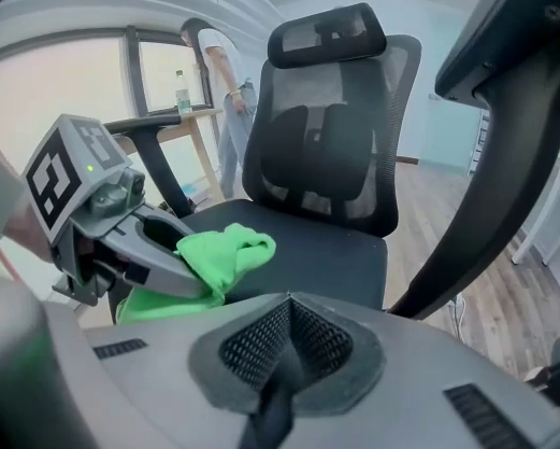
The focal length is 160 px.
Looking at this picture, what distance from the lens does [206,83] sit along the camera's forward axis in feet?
4.973

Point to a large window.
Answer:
(56, 88)

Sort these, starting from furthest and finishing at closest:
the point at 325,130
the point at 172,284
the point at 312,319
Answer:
the point at 325,130 → the point at 172,284 → the point at 312,319

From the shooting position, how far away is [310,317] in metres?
0.085

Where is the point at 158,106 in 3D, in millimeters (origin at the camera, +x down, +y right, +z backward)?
(-1160, -1255, -1184)

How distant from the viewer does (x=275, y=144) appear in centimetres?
44.9

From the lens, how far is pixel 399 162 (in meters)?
2.063

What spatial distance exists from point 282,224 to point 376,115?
1.113ft

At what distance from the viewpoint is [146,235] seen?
14.4cm

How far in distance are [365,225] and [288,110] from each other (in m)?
0.395

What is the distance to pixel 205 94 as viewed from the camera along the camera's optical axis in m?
1.591

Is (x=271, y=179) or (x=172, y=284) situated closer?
(x=172, y=284)

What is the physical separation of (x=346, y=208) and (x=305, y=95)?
1.128 feet

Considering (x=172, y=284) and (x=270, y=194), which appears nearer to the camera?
(x=172, y=284)

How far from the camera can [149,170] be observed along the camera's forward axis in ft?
1.095

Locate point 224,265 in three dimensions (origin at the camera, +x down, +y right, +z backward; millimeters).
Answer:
(35, -47, -132)

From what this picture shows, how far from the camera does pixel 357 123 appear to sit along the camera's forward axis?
310mm

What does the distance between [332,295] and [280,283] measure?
0.254ft
